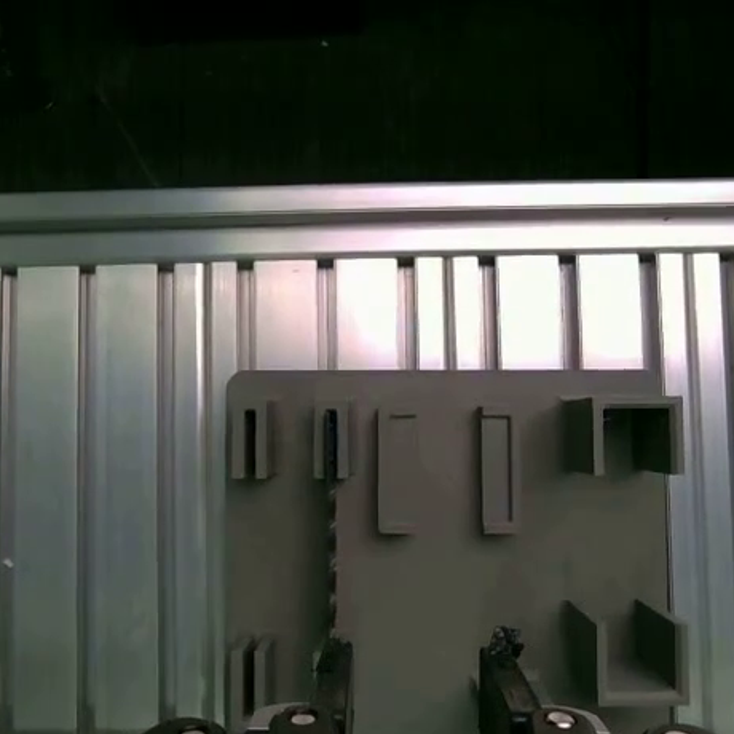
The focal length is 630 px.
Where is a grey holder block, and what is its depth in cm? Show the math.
Pixel: (629, 662)
Endpoints: (570, 655), (687, 652)
Apparent size = √((687 − 570)² + (655 − 652)²) = 117 px
Real size ≈ 4.9 cm
Distance = focal length × real size ÷ apparent size = 630 × 4.9 ÷ 117 = 26.4 cm
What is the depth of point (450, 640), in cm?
29.5
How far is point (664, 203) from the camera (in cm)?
30.9
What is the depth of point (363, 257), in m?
0.313
